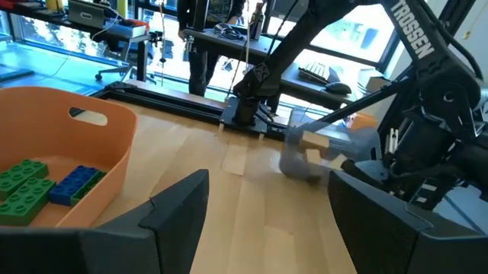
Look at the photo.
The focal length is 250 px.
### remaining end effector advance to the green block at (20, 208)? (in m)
~0.141 meters.

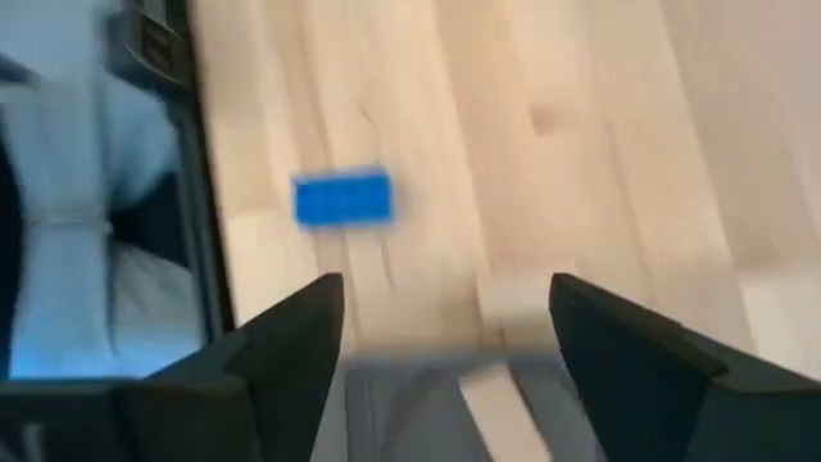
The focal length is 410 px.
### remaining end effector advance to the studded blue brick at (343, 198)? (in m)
~0.170 meters.

